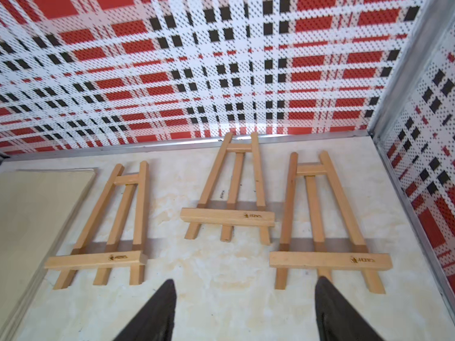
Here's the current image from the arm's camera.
> How far should you strafe to line up with the light brown wooden easel @ (322,260) in centimeters?
Right: 13.0 cm
> Robot, how far forward along the gripper's pointing direction is the light brown wooden easel @ (322,260) from your fingertips in centimeters?
17.7 cm
